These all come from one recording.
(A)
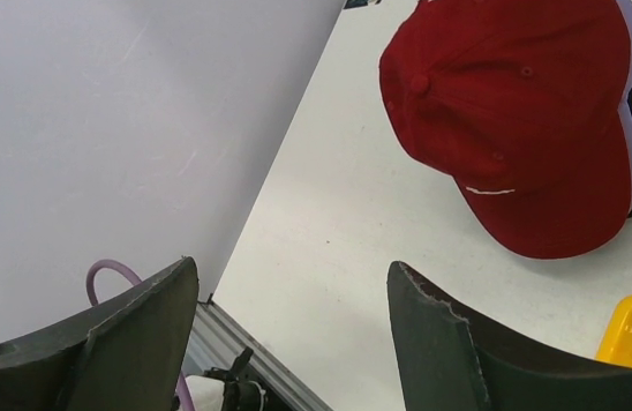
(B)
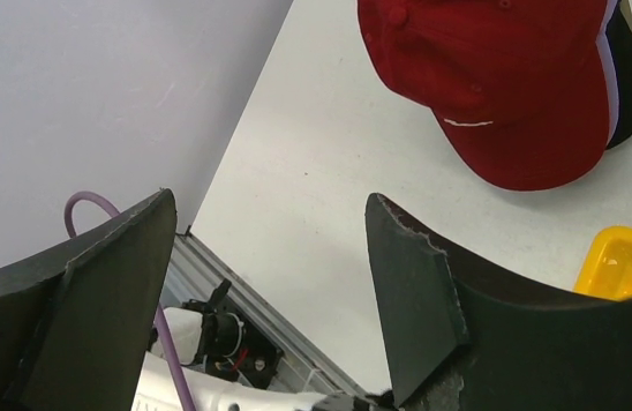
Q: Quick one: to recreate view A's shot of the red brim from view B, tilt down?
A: no
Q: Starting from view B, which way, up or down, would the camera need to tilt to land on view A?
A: up
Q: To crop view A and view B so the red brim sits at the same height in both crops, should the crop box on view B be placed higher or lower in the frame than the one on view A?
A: higher
